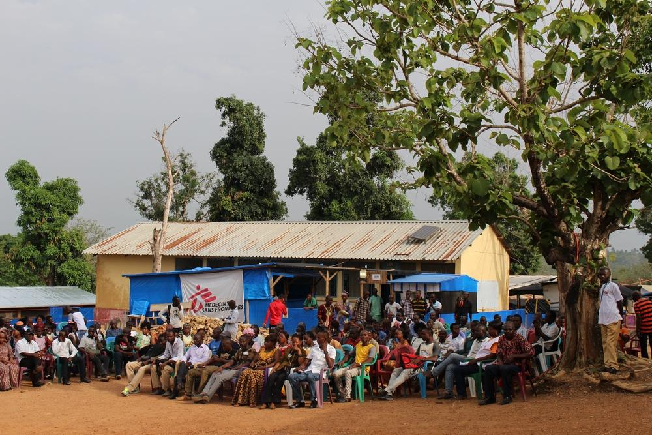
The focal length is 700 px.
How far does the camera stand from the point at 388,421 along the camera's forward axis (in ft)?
31.9

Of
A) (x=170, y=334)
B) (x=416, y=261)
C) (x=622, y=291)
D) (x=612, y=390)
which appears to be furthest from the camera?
(x=416, y=261)

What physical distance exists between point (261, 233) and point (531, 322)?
1460 cm

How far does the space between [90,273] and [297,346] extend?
27.6m

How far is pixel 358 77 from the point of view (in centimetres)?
1059

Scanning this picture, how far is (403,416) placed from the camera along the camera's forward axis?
396 inches

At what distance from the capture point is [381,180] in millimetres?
35406

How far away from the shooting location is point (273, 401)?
11.4 meters

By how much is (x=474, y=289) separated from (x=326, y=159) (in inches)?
605

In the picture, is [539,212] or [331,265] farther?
[331,265]

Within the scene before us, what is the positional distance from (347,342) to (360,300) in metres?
4.90

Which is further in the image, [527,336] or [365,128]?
[527,336]

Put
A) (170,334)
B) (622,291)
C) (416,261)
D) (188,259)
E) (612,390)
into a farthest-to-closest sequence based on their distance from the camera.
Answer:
(188,259)
(416,261)
(622,291)
(170,334)
(612,390)

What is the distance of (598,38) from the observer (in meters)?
10.8

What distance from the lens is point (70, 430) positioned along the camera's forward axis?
9.84m

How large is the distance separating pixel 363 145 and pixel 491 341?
3710 mm

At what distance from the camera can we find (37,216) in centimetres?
3359

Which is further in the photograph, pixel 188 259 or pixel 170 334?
pixel 188 259

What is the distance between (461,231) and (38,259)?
20936 millimetres

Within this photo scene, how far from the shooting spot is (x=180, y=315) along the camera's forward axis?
59.9 feet

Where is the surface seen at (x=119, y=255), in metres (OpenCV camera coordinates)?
(-9.71, 1.78, 32.88)

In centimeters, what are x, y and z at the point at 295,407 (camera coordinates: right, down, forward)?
(-50, 307, 1127)

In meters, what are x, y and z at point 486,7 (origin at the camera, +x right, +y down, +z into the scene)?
(2.30, -3.01, 10.02)
